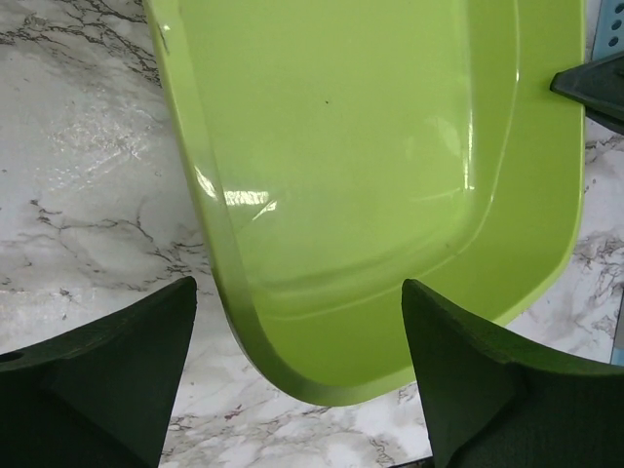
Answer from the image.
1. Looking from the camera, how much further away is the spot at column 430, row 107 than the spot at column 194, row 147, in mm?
I'd say 175 millimetres.
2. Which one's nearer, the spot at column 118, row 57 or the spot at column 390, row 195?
the spot at column 118, row 57
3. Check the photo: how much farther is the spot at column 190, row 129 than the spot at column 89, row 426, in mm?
It's 37 millimetres deeper.
